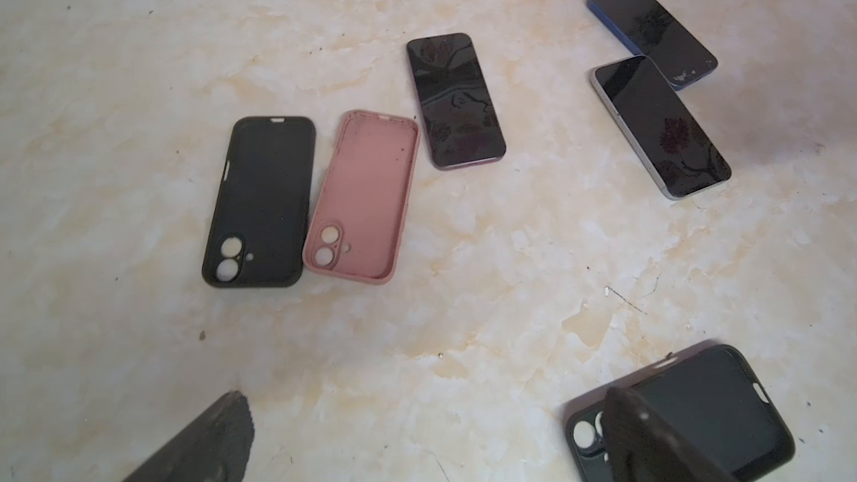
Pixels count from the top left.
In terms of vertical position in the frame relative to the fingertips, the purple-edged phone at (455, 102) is further up.
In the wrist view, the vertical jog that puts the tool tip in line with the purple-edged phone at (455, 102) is 0.7 centimeters up.
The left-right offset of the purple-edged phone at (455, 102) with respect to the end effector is 3.6 centimeters right.
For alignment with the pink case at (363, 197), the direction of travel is left.
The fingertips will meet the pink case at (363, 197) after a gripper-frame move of 4.9 centimeters left, 5.4 centimeters down and 23.3 centimeters forward.
